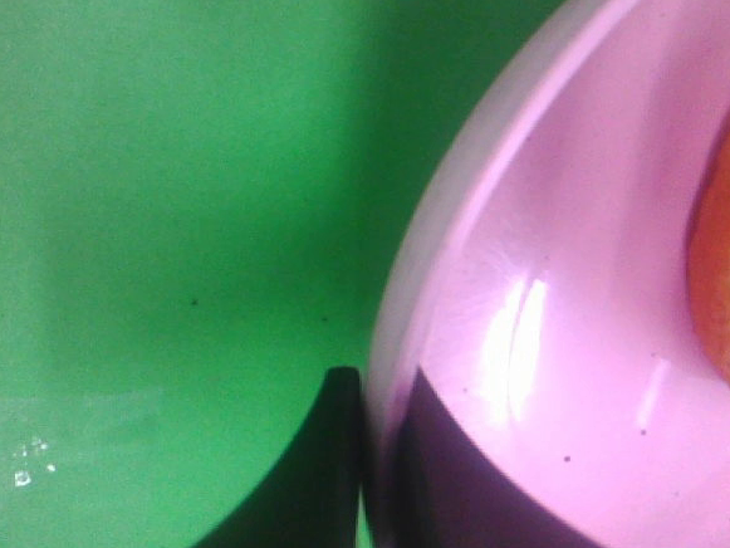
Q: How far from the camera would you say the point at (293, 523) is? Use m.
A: About 0.068 metres
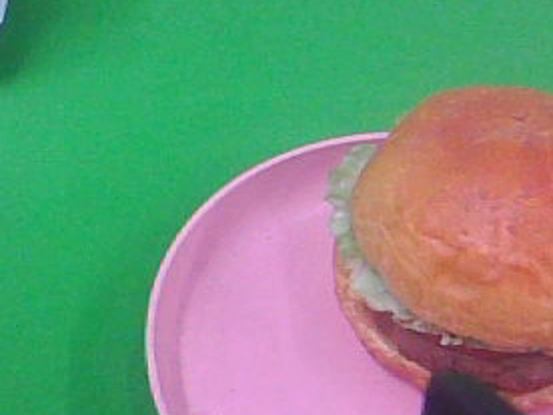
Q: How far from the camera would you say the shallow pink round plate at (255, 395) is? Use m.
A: About 0.404 metres
